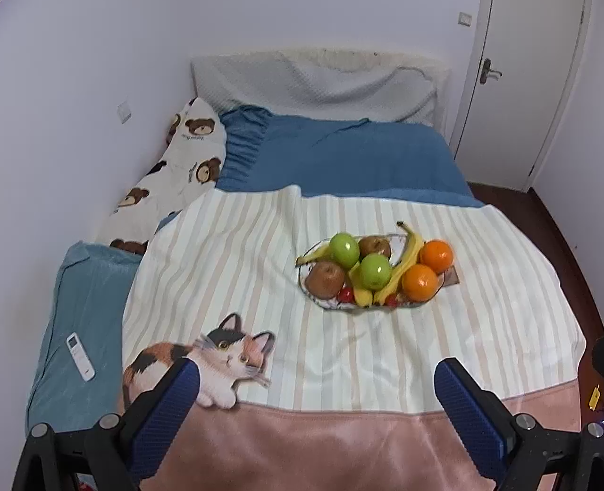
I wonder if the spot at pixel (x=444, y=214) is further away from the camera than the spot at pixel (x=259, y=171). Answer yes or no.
No

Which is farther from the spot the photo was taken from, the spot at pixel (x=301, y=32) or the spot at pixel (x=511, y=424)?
The spot at pixel (x=301, y=32)

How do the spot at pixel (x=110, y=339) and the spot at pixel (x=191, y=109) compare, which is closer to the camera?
The spot at pixel (x=110, y=339)

